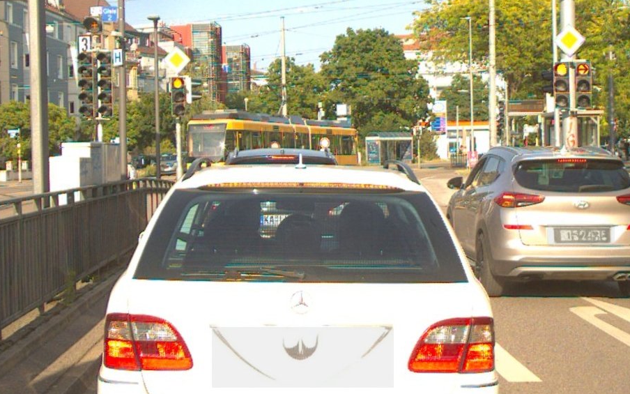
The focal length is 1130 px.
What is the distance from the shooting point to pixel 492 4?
6793cm

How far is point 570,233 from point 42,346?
603cm

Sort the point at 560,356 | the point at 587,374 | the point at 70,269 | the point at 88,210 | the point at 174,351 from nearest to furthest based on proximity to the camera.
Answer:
the point at 174,351
the point at 587,374
the point at 560,356
the point at 70,269
the point at 88,210

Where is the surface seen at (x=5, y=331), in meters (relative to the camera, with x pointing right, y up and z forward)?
(-2.16, -0.89, 7.87)

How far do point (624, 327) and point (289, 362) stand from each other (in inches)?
258

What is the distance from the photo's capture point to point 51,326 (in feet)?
28.7

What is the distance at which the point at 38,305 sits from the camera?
29.7 feet

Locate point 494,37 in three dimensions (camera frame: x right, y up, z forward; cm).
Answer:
(1135, 962, 7098)

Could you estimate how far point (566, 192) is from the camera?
1192cm

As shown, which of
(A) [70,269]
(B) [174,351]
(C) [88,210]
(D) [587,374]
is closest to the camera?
(B) [174,351]

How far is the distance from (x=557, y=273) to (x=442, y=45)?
197 ft

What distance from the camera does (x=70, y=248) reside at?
33.8ft

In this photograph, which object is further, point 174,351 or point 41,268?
point 41,268

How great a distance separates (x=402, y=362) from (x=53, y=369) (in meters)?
3.81

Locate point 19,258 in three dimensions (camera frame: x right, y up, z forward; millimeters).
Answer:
(-2212, -438, 8448)

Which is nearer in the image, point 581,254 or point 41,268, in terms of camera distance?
point 41,268

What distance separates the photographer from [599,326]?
34.0 ft

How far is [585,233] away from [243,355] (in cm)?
830

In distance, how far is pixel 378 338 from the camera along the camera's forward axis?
4.48 meters

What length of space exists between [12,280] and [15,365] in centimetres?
90

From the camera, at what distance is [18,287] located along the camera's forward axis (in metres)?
8.42

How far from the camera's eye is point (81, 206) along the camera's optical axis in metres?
11.0

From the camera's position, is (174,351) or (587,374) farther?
(587,374)
